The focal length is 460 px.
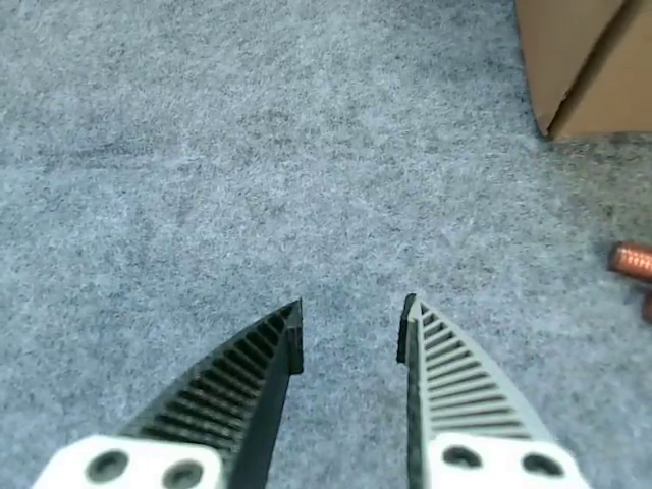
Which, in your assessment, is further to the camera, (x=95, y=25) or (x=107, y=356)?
(x=95, y=25)

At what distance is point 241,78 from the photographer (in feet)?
0.58

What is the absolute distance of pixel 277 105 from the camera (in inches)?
6.77

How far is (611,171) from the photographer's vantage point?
0.481 ft

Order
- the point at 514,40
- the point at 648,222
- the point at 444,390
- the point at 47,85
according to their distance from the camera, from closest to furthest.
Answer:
the point at 444,390 → the point at 648,222 → the point at 514,40 → the point at 47,85

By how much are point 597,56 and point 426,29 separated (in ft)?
0.22

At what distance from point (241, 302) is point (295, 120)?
0.226 feet

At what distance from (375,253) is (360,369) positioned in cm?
3.7

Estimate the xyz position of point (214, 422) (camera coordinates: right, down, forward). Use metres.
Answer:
(-0.020, 0.032, 0.083)

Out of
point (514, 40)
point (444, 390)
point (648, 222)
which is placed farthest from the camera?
point (514, 40)

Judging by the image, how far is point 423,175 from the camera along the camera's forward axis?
0.510 feet

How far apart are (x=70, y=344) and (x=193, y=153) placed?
0.08 m

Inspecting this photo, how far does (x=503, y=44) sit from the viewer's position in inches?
6.50

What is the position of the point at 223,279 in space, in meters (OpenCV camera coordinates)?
(-0.035, 0.012, 0.156)

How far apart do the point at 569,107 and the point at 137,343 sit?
15.7 cm

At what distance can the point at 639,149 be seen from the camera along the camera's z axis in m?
0.15

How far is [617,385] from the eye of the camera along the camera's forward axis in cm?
13.0

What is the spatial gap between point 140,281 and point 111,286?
0.01 metres

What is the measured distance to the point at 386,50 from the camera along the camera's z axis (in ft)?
0.56

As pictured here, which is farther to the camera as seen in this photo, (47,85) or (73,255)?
(47,85)

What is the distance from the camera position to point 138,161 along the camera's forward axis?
173 mm

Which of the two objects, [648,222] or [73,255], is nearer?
[648,222]

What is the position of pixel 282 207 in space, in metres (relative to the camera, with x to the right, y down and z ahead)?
(-0.015, -0.013, 0.160)
